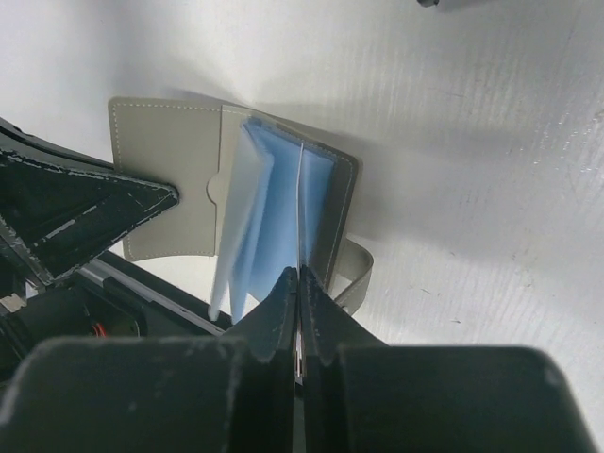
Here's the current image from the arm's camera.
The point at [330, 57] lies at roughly 17.4cm from the camera.
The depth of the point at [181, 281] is 29.3cm.
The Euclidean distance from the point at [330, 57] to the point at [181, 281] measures 20.4cm.
